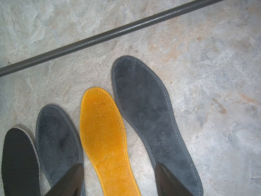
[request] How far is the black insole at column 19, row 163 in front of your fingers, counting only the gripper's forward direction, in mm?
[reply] 72 mm
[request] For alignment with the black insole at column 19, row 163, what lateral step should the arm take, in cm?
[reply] 18.0 cm left
